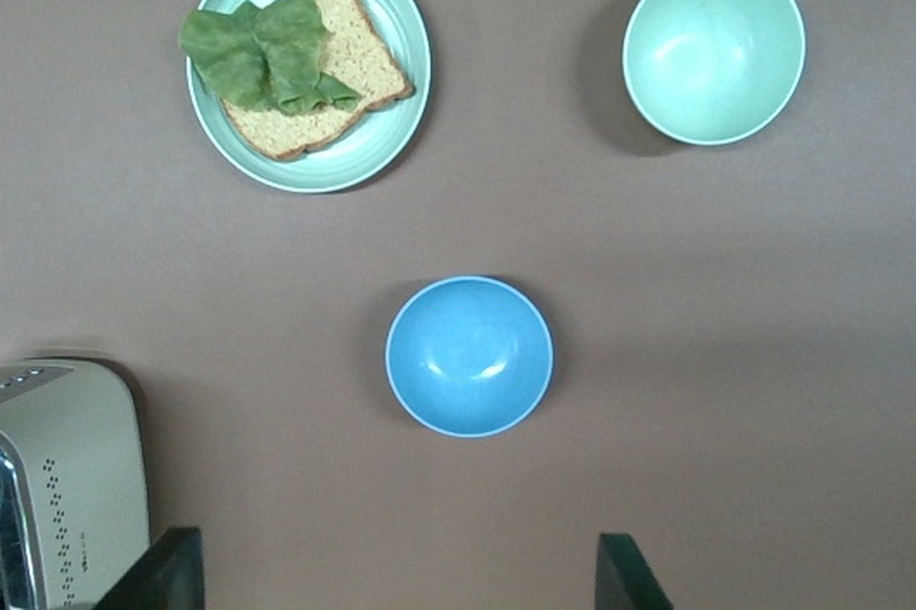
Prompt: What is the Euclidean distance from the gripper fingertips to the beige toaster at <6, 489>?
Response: Close to 15.9 in.

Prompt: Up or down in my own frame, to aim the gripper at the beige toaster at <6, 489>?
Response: Shift down.

